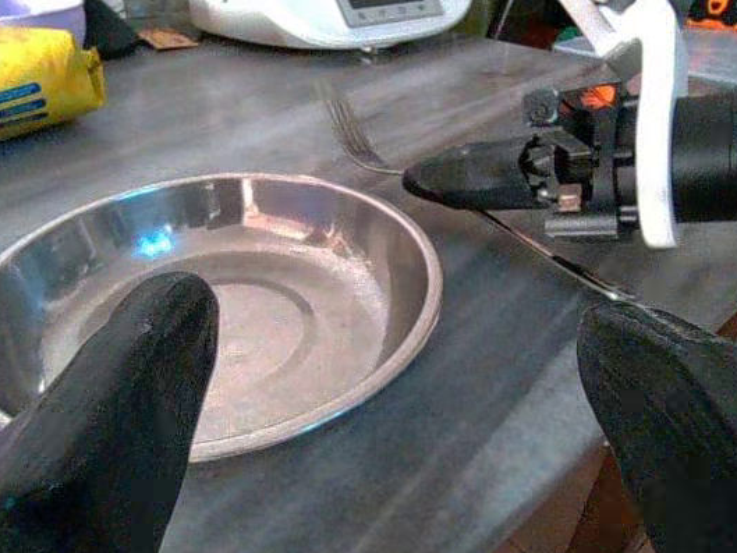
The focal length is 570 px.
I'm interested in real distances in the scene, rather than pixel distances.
The direct distance between point [89, 42] and point [397, 77] works out to 298 millimetres.
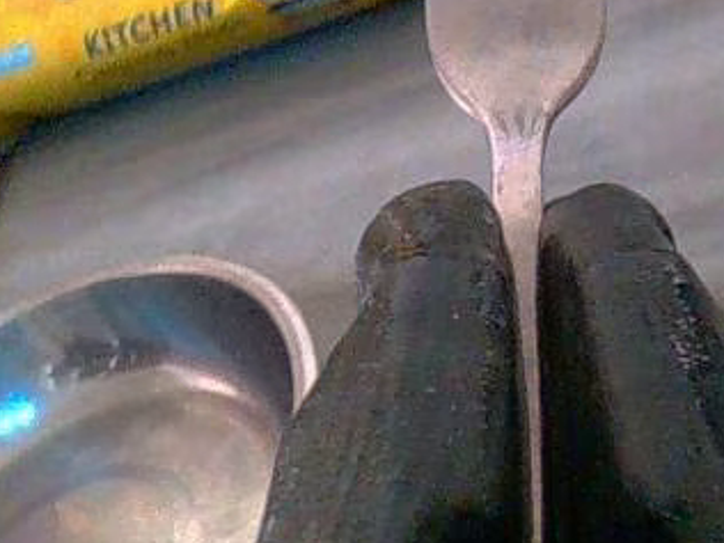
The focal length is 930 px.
The direct distance between point [260, 317] and point [3, 179] works out to 260 millimetres.
